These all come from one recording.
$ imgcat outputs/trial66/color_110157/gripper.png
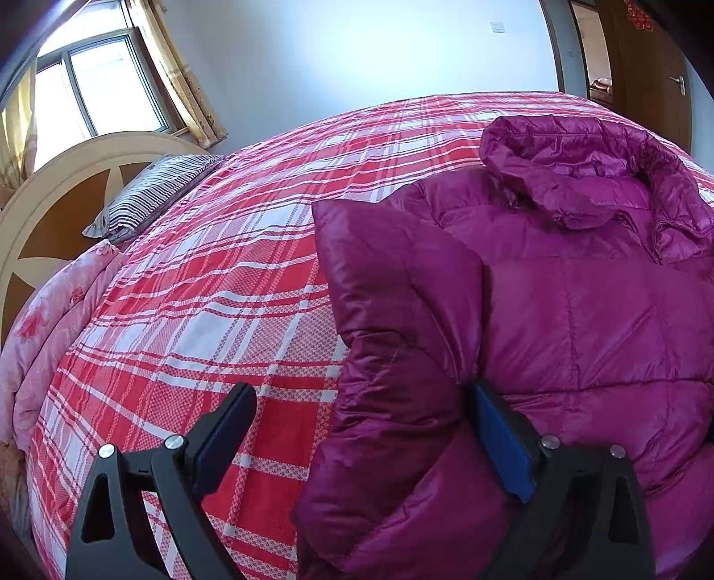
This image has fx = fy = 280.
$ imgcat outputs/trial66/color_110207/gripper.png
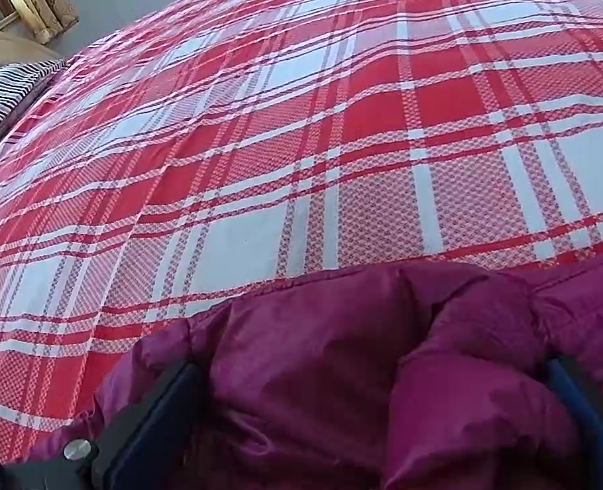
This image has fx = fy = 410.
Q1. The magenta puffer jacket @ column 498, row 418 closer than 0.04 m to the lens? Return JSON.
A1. {"result": false}

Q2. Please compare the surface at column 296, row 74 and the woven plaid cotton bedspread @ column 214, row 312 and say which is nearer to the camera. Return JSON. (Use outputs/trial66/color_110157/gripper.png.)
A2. {"result": "woven plaid cotton bedspread @ column 214, row 312"}

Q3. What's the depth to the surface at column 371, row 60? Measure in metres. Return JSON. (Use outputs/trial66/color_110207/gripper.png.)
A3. {"result_m": 0.226}

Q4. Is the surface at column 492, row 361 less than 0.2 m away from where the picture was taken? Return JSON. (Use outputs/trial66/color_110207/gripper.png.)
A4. {"result": true}

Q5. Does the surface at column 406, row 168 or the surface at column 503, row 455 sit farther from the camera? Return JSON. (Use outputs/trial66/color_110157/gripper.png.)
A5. {"result": "surface at column 406, row 168"}

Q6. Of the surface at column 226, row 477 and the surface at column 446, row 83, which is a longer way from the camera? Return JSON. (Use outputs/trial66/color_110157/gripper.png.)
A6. {"result": "surface at column 446, row 83"}

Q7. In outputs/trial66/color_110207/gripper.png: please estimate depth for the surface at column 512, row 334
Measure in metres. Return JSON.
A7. {"result_m": 0.091}

